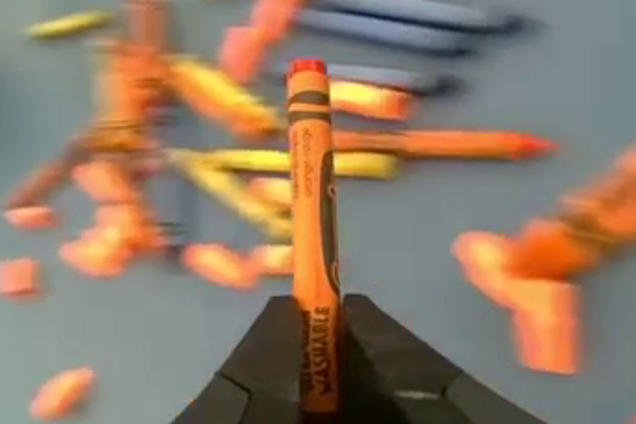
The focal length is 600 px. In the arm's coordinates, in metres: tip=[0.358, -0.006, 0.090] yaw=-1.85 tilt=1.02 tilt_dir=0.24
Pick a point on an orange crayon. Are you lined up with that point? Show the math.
Orange crayon: pixel (313, 267)
Spot straight below the gripper: (494, 404)
Error right in the picture ≈ 0.007 m (as if seen from straight overhead; perspective puts the point's pixel left of the landing spot)
Error up in the picture ≈ 0.006 m
Picture right, in the arm's axes = (cos(yaw), sin(yaw)) = (cos(-1.85), sin(-1.85)) = (-0.276, -0.961)
Picture up, in the arm's axes = (-sin(yaw), cos(yaw)) = (0.961, -0.276)
Move = error right × picture right + error up × picture up = 0.007 × (-0.276, -0.961) + 0.006 × (0.961, -0.276) = (0.004, -0.008) m
Target = tip + move = (0.358, -0.006) + (0.004, -0.008) = (0.362, -0.014) m
Length of the move = √(0.004² + (-0.008)²) = 0.009 m
Lined up (within 0.02 m)? 0.009 < 0.02, so yes
